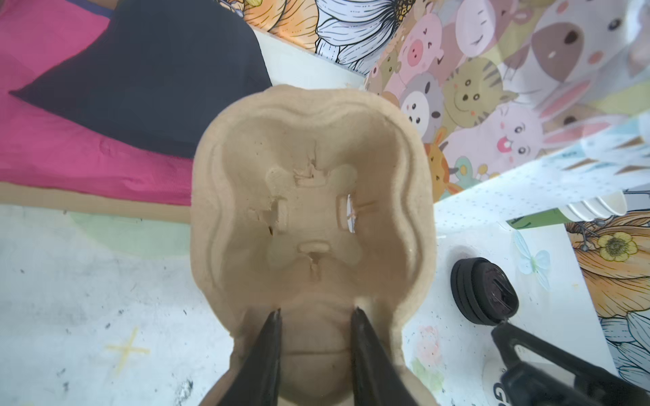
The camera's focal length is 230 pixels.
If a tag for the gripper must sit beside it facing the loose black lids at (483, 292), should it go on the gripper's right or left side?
Right.

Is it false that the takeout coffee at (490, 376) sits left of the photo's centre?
Yes.

